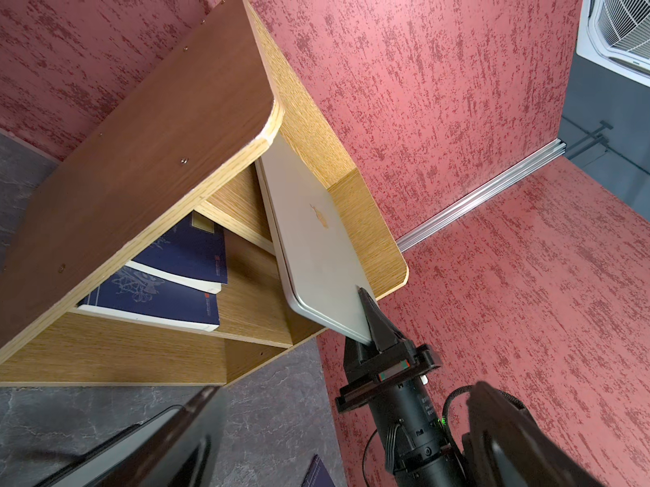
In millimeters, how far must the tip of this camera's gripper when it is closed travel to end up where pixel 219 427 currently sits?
45

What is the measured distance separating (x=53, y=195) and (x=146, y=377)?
0.833 feet

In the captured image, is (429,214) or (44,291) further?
(429,214)

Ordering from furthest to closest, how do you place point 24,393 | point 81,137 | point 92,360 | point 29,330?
1. point 81,137
2. point 92,360
3. point 24,393
4. point 29,330

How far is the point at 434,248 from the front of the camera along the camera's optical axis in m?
0.884

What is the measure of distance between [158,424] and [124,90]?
45.9 centimetres

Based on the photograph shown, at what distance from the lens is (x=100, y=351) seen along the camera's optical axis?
384 mm

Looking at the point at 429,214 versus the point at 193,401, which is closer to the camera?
the point at 193,401

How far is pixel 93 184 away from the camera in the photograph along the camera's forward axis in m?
0.301

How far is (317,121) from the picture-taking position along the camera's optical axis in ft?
1.493

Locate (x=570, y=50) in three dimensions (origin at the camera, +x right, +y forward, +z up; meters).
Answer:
(0.553, 0.568, 0.409)

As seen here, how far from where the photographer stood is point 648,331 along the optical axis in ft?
1.777

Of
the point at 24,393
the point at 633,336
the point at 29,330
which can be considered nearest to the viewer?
the point at 29,330

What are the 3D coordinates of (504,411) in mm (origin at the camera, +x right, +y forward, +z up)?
(51, 73, -44)

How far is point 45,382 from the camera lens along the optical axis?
33.0cm

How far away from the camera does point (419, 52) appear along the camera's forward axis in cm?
50.3

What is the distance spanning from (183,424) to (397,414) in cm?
21.0

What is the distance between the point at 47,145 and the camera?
49.3 centimetres

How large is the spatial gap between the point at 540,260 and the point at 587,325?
0.176 m

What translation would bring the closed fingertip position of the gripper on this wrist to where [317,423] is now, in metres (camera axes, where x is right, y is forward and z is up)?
(-0.024, 0.612, -0.382)

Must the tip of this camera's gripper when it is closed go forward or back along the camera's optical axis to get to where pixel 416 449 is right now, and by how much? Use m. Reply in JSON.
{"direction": "forward", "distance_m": 0.126}

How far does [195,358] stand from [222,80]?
42.9cm

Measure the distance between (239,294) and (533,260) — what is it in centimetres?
76.4

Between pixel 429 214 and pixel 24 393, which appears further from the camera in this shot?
pixel 429 214

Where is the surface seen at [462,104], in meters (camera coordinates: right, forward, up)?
(0.321, 0.605, 0.302)

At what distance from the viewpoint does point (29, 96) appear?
0.441 m

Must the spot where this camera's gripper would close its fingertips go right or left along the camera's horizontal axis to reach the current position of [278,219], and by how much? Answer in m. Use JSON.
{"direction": "left", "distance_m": 0.048}
